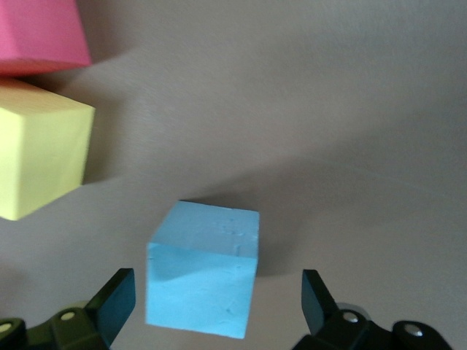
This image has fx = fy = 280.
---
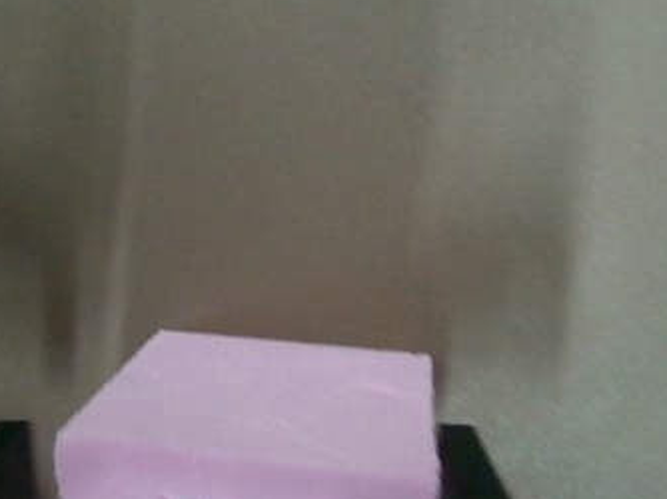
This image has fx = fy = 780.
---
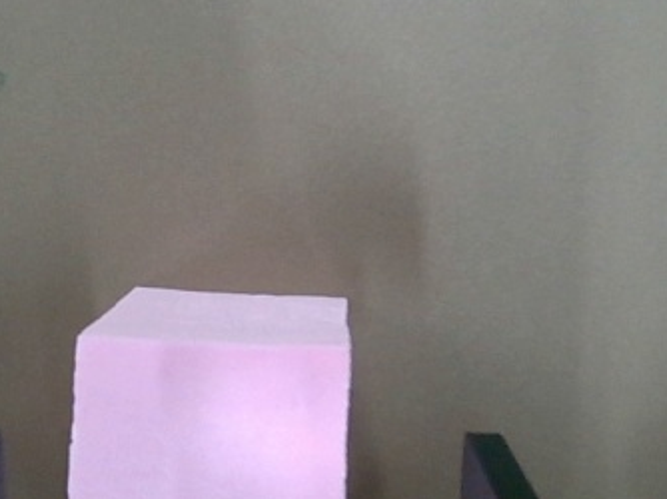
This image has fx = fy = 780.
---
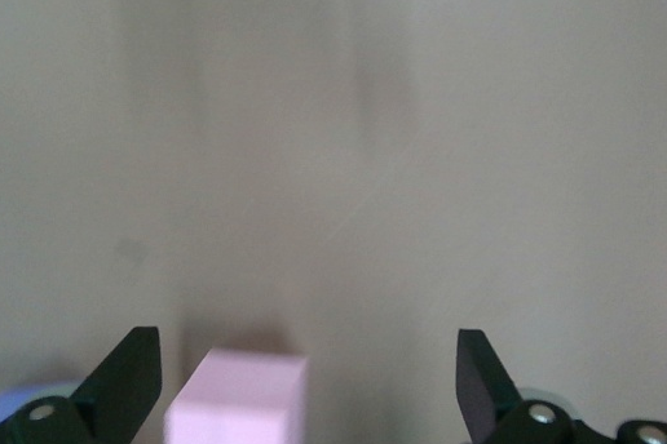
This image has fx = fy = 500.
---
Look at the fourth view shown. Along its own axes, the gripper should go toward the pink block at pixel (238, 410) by 4 cm left and 7 cm down.
